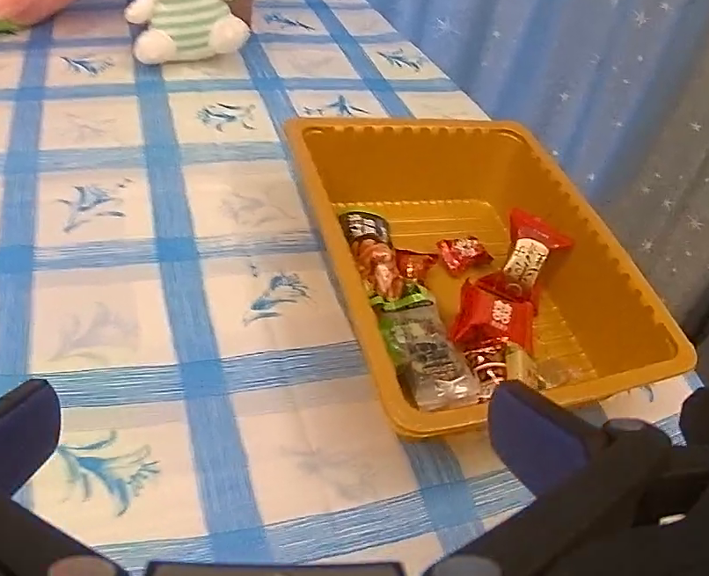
How far is pixel (x=48, y=142) from me, looking through this camera?
[a] 505 millimeters
[b] 929 millimeters
Answer: [a] 505 millimeters
i need the depth for pixel (x=573, y=136)
[a] 148 millimeters
[b] 296 millimeters
[c] 1179 millimeters
[d] 591 millimeters
Answer: [c] 1179 millimeters
Report the depth value at pixel (x=666, y=356).
[a] 198 millimeters
[b] 397 millimeters
[c] 99 millimeters
Answer: [b] 397 millimeters
Pixel (x=456, y=391) vs pixel (x=148, y=63): is the first one farther from the camera?
[a] Yes
[b] No
Answer: [b] No
For the log: distance between pixel (x=168, y=506) and pixel (x=573, y=136)?
[a] 2266 millimeters
[b] 10075 millimeters
[c] 4779 millimeters
[d] 1075 millimeters
Answer: [d] 1075 millimeters
ok so pixel (x=186, y=310) and pixel (x=168, y=506), which one is further away from the camera in this shot
[a] pixel (x=168, y=506)
[b] pixel (x=186, y=310)
Answer: [b] pixel (x=186, y=310)
